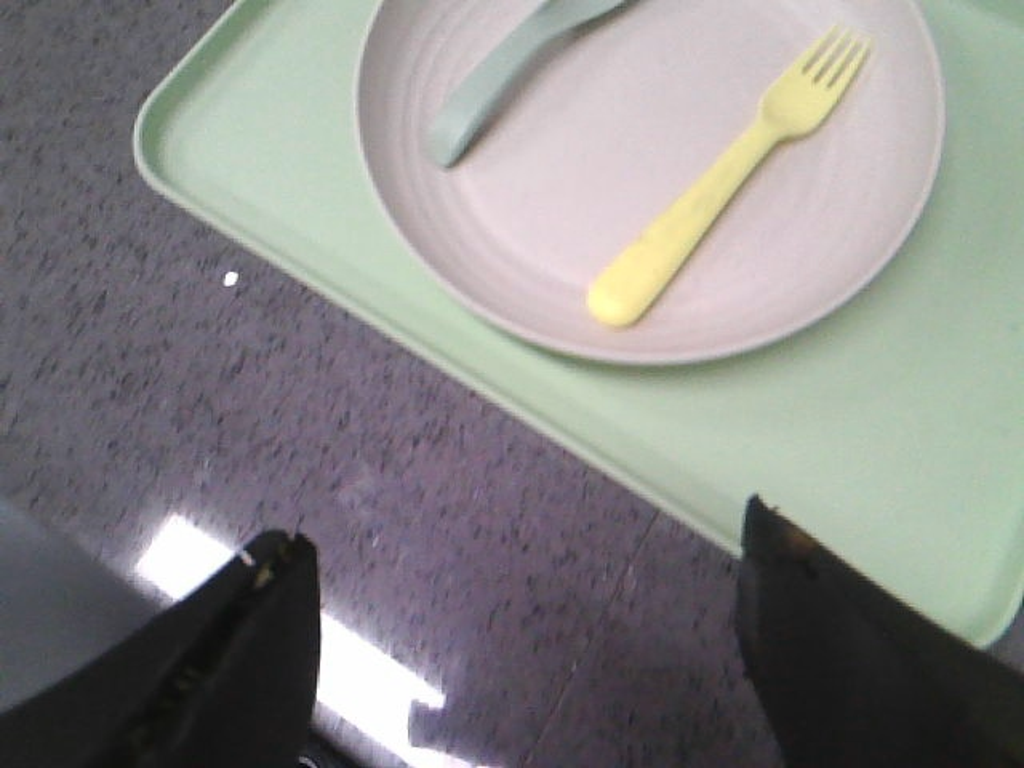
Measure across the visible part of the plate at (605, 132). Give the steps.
Physical span ~ 20.6 cm
Opposite edges: (373, 182), (932, 182)
Span in the image = 932 - 373 = 559 px
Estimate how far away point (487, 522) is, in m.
0.28
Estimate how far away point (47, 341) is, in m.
0.31
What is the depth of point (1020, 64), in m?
0.34
